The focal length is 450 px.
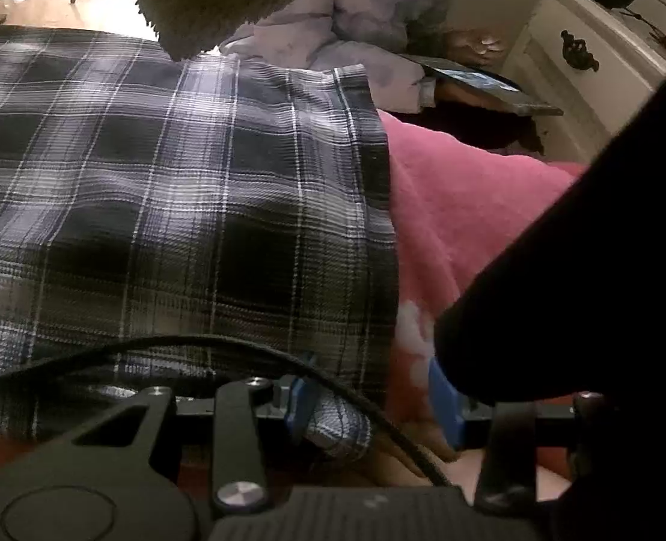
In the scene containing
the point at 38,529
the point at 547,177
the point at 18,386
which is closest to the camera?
the point at 38,529

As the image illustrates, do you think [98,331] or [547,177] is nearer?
[98,331]

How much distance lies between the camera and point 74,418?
0.139m

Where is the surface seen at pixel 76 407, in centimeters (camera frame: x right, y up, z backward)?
(-9.5, -5.0, -14.1)

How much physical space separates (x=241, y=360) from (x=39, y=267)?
8.9 centimetres

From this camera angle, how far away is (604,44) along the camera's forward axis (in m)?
0.783

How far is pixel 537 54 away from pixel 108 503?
129.0cm

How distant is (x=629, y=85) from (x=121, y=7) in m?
1.727

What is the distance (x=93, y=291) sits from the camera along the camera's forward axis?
6.14 inches

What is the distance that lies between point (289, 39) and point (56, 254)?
71.2 cm

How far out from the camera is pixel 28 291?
14.4 cm

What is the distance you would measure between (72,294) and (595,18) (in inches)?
44.32

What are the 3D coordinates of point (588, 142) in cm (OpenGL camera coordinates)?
(55.6, 28.2, -84.4)

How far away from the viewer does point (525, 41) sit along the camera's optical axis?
107.5 centimetres

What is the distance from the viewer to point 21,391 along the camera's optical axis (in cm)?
13.4

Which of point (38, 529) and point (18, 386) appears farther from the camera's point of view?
point (18, 386)

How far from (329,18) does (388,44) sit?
14.2 cm

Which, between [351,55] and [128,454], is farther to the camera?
[351,55]

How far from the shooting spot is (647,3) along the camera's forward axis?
0.907 m

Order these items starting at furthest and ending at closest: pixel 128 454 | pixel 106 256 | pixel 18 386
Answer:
pixel 106 256 → pixel 18 386 → pixel 128 454

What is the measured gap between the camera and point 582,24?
84.6cm

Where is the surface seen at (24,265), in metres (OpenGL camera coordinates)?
(-0.121, 0.001, -0.146)

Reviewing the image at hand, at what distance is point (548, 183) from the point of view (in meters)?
0.301
